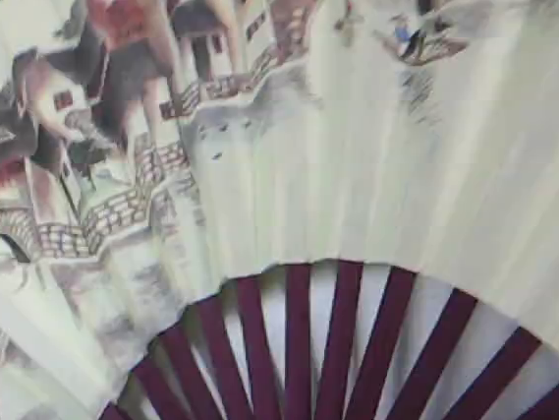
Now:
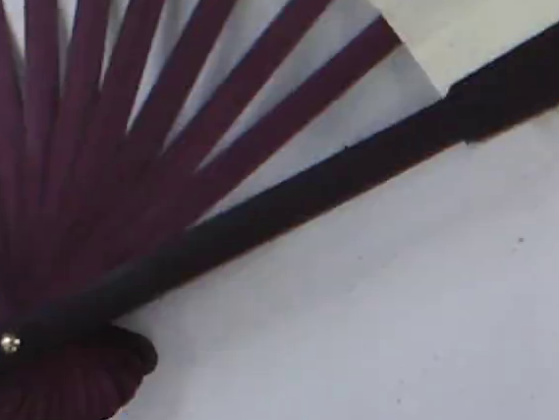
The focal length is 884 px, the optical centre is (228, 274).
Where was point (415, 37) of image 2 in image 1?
out of view
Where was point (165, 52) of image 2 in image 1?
[394, 395]
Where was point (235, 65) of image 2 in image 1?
[452, 407]
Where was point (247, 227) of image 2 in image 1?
out of view
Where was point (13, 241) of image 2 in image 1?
out of view
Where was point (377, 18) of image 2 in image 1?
out of view
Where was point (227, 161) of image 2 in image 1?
out of view
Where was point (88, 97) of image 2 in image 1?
out of view
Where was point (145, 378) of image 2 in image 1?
out of view
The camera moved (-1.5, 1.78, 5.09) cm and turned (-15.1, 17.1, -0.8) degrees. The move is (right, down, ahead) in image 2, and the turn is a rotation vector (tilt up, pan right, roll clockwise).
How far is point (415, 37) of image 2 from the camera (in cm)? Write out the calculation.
In image 1: out of view, so can't triangulate
Estimated depth ~ 18.7 cm
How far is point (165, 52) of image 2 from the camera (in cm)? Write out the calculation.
In image 1: (394, 395)
Lens distortion: small
With the camera's turn undone = (394, 395) rotated by (15.1, -17.1, 0.8) degrees = (126, 159)
Shift in y = 159 - 52 = 107 px
Pixels from centre = 159 - 274 = -115 px
Depth = (focal length * move down - pixels from centre * move ahead) / shift = (884 * 1.78 - (-115) * 5.09) / 107 = (1573.52 - (-585.35)) / 107 = 2158.87 / 107 = 20.2 cm
